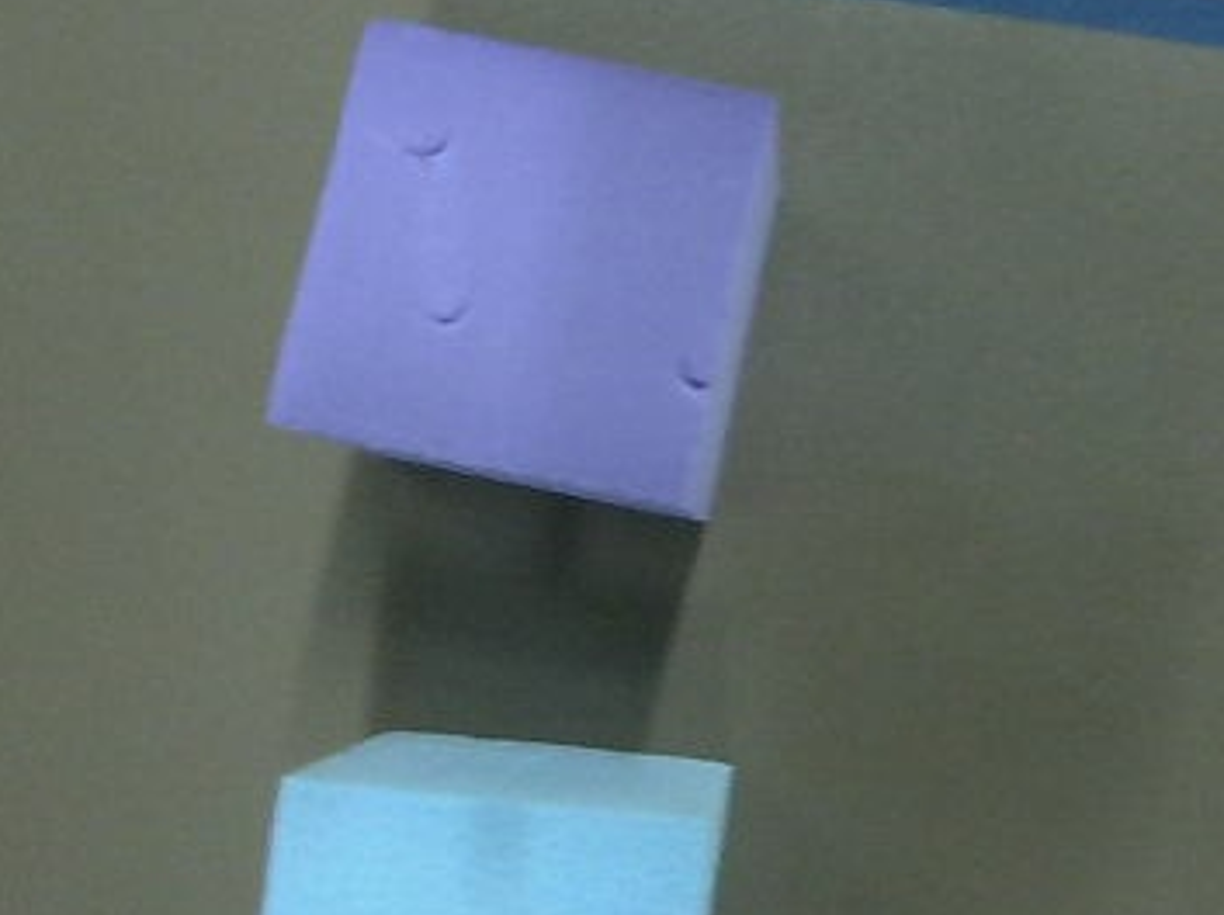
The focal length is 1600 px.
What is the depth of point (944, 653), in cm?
34.6
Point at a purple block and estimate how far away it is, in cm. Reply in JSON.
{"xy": [539, 233], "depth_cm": 27.3}
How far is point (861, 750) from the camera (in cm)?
34.5
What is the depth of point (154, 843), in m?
0.342
